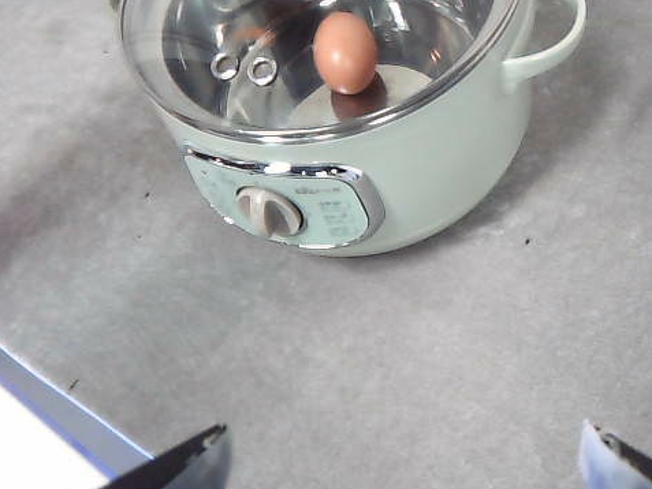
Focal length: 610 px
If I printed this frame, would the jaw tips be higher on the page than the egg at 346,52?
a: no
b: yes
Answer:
a: no
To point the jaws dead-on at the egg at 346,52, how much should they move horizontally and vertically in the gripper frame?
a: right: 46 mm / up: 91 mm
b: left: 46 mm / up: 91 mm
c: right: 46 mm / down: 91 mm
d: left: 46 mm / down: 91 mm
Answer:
b: left: 46 mm / up: 91 mm
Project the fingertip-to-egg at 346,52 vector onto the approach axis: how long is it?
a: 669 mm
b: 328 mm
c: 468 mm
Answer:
b: 328 mm
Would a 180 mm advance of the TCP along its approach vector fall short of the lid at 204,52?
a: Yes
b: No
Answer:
a: Yes
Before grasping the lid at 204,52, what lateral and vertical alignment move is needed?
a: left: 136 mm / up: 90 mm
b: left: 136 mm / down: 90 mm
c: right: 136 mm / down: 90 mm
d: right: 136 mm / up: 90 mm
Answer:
a: left: 136 mm / up: 90 mm
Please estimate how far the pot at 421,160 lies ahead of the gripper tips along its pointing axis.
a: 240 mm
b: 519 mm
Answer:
a: 240 mm
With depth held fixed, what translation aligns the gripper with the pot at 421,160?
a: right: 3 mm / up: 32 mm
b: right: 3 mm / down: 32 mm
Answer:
a: right: 3 mm / up: 32 mm
